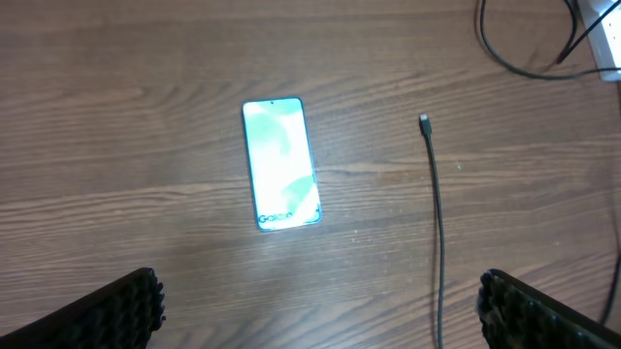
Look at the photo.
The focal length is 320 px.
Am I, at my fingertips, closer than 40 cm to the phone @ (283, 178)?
Yep
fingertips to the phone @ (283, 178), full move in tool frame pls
3.3 cm to the left; 9.7 cm down; 26.4 cm forward
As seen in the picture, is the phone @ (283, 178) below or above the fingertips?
Above
